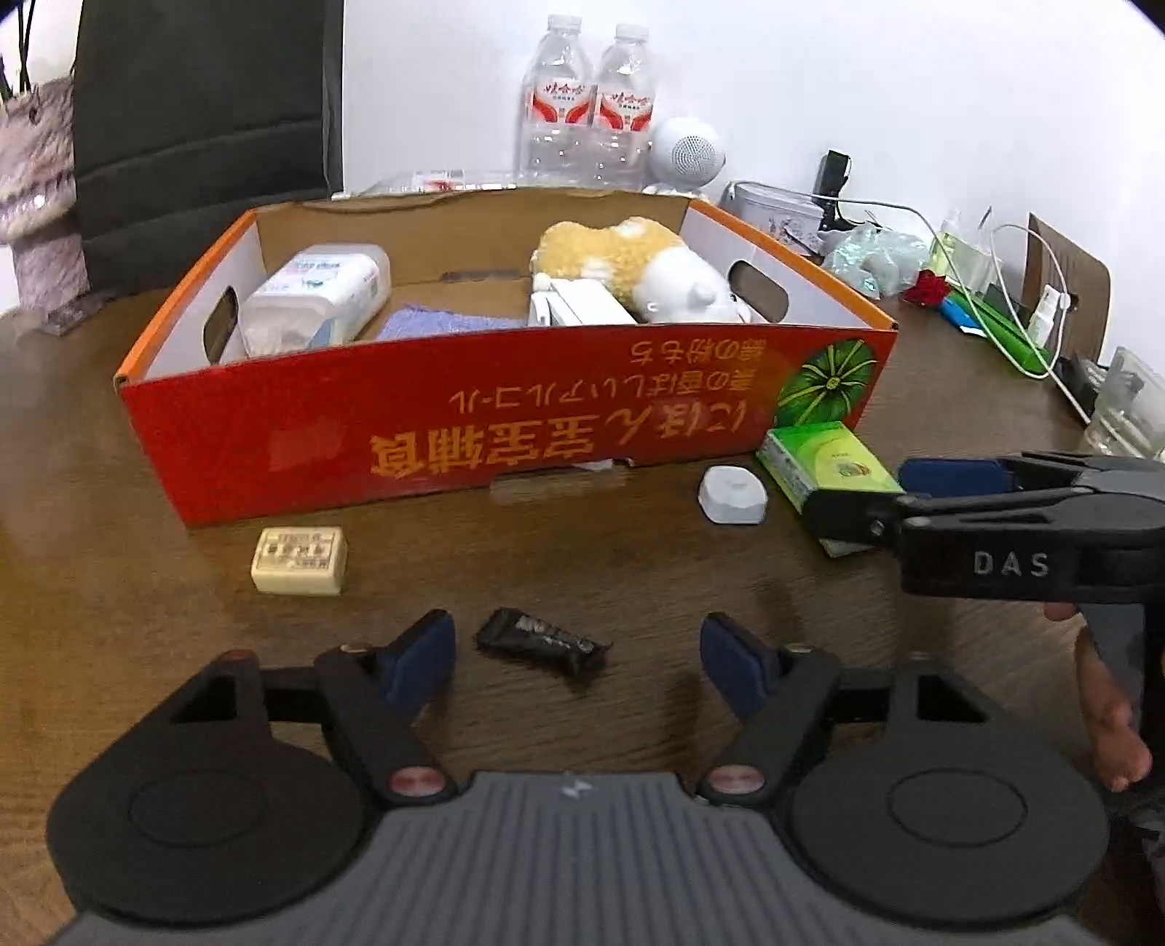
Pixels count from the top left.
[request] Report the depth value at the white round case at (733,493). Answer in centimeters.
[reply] 21.4 cm, roughly.
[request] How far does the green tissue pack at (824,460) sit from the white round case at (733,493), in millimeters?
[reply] I get 47 mm.
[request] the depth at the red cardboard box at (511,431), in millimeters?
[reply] Approximately 194 mm.
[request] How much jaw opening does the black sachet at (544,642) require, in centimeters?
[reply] Close to 1.4 cm.
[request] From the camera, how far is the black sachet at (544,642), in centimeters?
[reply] About 16.2 cm from the camera.
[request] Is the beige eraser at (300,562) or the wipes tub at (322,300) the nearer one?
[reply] Should be the beige eraser.
